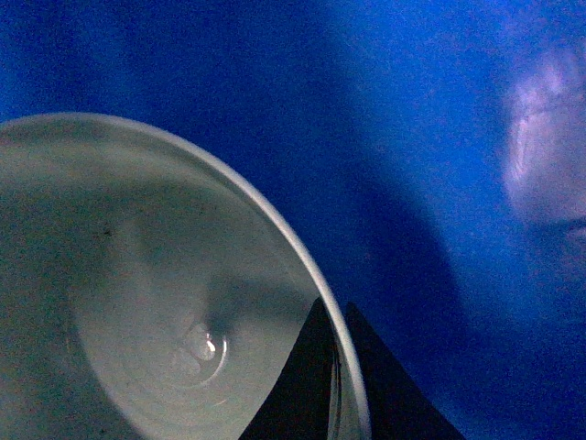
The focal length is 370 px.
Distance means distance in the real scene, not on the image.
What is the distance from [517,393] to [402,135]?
0.083 m

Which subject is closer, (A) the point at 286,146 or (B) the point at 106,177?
(B) the point at 106,177

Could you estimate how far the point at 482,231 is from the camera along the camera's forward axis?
0.106 metres

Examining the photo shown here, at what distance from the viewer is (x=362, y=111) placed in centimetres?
11.6

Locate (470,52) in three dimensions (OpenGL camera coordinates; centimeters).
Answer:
(5.0, 5.1, -10.8)

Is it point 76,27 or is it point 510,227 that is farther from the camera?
point 76,27

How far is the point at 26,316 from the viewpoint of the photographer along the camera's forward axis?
10.9 cm

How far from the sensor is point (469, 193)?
10.6 centimetres

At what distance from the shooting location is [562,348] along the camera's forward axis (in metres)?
0.102

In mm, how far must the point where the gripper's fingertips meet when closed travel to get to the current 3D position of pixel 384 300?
19

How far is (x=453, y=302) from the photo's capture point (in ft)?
0.357

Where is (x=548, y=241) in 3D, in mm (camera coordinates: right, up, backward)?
(69, -4, -101)

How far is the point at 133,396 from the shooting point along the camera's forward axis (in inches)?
4.74

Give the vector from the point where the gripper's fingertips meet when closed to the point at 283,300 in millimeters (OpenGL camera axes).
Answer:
(-14, 2, -1)

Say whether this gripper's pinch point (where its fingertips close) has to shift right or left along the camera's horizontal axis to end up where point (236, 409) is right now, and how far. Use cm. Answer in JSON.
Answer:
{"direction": "left", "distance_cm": 2.9}

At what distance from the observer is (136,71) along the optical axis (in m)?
0.131

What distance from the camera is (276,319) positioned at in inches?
4.05

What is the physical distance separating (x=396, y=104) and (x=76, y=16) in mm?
122

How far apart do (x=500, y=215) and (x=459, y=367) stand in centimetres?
4.6

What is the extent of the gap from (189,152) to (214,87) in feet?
0.144

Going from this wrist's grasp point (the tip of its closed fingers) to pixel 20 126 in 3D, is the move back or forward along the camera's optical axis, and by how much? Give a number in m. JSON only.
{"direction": "back", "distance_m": 0.023}

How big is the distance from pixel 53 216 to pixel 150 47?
69mm

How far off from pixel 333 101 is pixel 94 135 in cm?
7.0

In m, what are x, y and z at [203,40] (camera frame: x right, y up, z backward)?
(-0.033, 0.063, -0.125)
